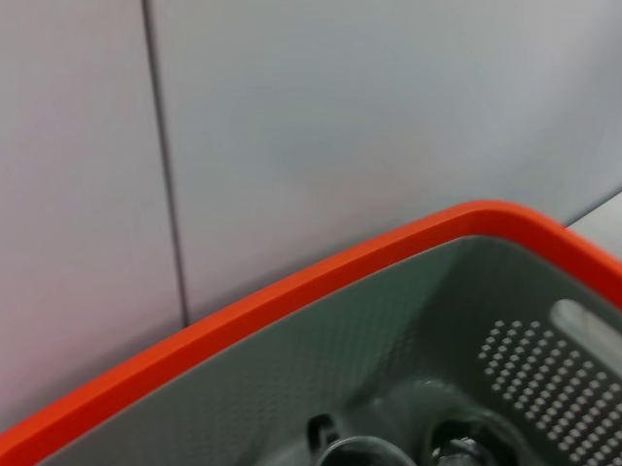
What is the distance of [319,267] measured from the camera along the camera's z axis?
1.076 ft

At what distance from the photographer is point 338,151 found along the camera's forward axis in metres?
0.329

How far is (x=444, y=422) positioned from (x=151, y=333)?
235mm

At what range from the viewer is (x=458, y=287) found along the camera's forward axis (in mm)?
421

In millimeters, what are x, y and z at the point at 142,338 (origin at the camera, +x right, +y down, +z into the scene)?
(-91, 58, 323)

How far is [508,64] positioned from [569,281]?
0.468 feet

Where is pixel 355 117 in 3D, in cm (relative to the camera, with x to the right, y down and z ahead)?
(2.4, -6.2, 32.0)

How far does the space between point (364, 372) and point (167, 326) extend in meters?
0.175

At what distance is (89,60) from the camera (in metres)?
0.209

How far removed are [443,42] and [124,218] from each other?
0.194 meters

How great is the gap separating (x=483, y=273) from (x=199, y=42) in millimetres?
260

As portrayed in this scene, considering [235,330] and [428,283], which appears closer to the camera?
[235,330]

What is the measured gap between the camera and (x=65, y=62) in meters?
0.205

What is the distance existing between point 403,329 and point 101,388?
23.1 cm

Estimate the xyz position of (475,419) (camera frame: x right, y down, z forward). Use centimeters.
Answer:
(12.1, 13.8, 44.3)

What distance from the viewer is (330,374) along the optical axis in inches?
16.30

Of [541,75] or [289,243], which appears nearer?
[289,243]

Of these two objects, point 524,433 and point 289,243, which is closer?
point 289,243

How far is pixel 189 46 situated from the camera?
0.755ft

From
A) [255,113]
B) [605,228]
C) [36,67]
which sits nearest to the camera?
[36,67]

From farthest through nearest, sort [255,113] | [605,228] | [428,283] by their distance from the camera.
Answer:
[605,228] > [428,283] > [255,113]

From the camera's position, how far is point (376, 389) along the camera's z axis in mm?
476

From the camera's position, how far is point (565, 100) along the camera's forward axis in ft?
1.554
